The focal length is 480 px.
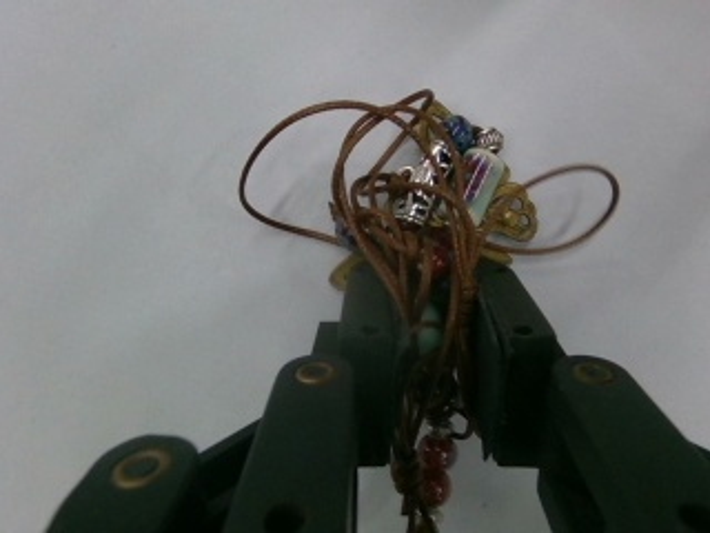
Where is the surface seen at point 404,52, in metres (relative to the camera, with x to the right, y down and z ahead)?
(0.012, -0.052, 0.116)

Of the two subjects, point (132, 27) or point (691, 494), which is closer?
point (691, 494)

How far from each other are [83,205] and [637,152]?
5.23 inches

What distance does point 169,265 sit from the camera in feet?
0.373

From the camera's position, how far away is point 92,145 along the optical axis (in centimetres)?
11.5

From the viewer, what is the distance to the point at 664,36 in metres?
0.115

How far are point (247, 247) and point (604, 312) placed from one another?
0.086 meters

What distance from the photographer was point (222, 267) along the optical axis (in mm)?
114

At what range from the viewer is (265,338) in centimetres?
11.3

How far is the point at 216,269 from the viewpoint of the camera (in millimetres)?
114

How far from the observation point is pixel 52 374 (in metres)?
0.113

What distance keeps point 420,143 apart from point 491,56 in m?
0.038

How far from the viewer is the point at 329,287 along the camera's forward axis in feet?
0.371

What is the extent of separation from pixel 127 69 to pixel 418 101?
69mm

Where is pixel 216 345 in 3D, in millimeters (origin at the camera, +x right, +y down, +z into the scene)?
(-32, 18, 113)

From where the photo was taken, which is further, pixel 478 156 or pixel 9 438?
pixel 9 438
